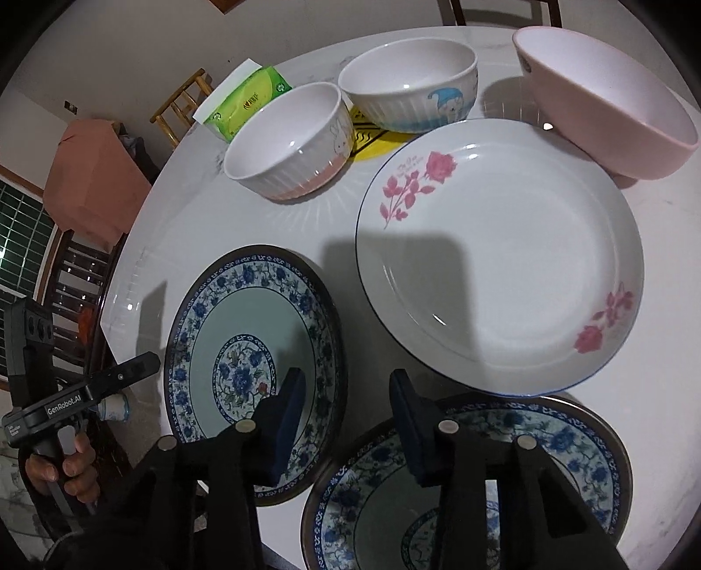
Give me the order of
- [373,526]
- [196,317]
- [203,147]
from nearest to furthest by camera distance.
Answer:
[373,526]
[196,317]
[203,147]

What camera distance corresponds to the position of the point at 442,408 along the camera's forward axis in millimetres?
112

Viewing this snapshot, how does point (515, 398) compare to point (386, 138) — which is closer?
point (515, 398)

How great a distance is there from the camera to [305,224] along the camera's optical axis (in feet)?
0.688

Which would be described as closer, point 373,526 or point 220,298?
point 373,526

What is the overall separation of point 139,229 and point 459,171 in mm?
607

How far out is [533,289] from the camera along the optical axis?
0.125m

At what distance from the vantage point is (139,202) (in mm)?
1566

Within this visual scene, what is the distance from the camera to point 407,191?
16.1 cm

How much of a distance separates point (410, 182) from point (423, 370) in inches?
4.62

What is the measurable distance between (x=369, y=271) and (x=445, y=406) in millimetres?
79

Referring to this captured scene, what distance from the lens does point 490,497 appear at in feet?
0.322

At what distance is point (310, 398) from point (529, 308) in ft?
0.456

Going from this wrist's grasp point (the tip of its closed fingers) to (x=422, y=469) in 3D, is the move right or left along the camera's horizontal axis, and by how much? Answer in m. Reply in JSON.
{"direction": "right", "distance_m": 0.021}

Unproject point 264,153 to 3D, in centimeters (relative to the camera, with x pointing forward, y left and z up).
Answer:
(22.0, 7.7, 14.2)

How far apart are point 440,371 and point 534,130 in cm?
16.5

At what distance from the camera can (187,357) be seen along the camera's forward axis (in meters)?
0.219

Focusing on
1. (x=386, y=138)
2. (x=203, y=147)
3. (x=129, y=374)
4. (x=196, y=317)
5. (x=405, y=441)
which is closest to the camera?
(x=405, y=441)

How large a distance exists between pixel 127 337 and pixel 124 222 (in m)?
1.958

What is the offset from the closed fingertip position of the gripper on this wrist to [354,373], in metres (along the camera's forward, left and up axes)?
(0.028, -0.004, -0.006)

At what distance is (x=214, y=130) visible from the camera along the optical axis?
1.054ft

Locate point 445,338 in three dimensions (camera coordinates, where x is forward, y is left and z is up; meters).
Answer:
(0.138, -0.054, -0.019)

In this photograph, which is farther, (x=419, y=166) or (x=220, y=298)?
(x=220, y=298)

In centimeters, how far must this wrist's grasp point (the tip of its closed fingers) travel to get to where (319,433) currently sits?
4.3

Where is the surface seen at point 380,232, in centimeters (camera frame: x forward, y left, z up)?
(15.5, -2.0, 4.2)

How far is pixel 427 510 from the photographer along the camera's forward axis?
110 millimetres

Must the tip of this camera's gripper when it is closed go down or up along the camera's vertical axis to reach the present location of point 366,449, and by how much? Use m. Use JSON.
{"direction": "down", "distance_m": 0.038}
